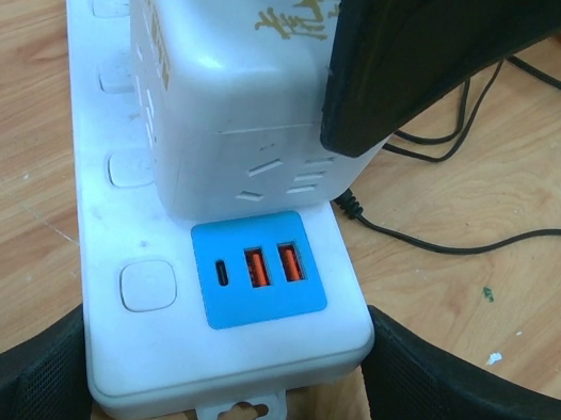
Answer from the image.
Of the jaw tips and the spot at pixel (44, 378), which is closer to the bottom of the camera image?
The spot at pixel (44, 378)
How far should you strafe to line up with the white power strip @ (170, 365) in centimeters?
Left: 1.6 centimetres
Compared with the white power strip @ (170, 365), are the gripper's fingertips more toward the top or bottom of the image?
Top
